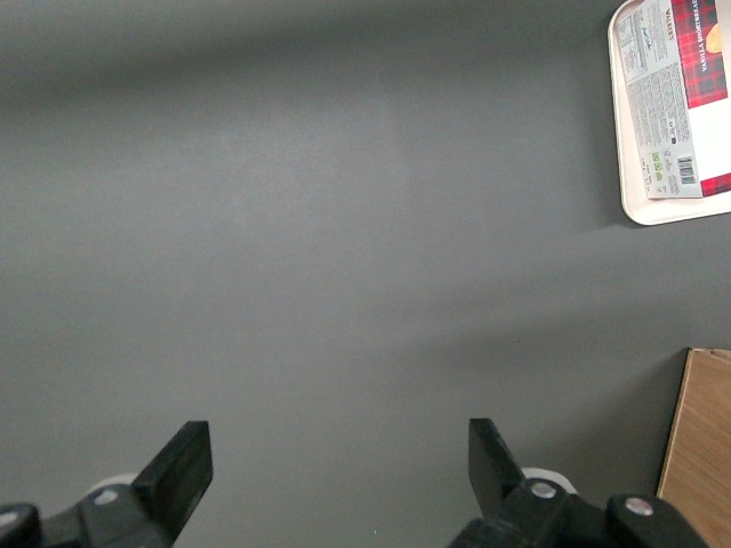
**Question:** How much distance separates the camera from the surface at column 673, row 325, in cm? No need to be exact. Just the number.
**Answer:** 56

**Question:** Tell me how far into the scene the surface at column 489, row 301 sits, measured from the camera. I need it in cm. No need to be exact. Just the number.
**Answer:** 56

**Question:** In this picture, how far from the camera is the surface at column 589, row 344, in cm? No need to be exact. Just the number.
**Answer:** 56

**Question:** Need depth of the surface at column 628, row 114 from the camera. I need it in cm. No need to be exact. Just the number.
**Answer:** 51

**Question:** Along the viewing direction, how far away is the surface at column 506, row 21, in cm? No need to be exact. Just the number.
**Answer:** 51

